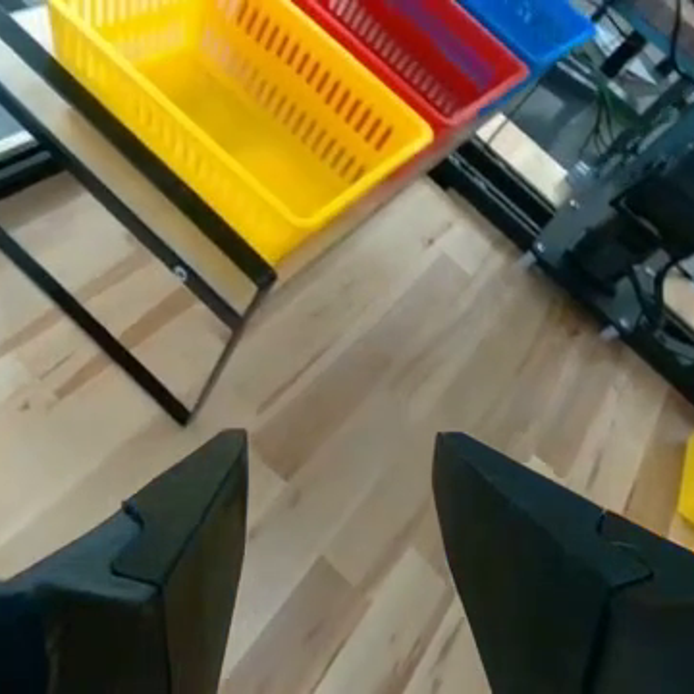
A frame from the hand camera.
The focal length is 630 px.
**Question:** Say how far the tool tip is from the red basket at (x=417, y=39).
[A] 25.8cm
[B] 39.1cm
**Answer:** [B] 39.1cm

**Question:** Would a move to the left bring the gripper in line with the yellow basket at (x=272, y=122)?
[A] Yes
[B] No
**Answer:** [A] Yes

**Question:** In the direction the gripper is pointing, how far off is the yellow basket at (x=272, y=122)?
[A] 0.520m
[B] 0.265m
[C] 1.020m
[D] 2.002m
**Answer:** [B] 0.265m

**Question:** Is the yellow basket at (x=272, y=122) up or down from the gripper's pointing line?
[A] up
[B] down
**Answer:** [A] up

